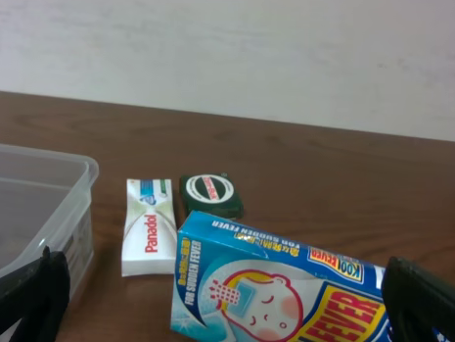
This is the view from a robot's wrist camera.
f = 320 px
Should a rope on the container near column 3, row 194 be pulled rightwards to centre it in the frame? yes
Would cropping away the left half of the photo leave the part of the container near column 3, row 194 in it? no
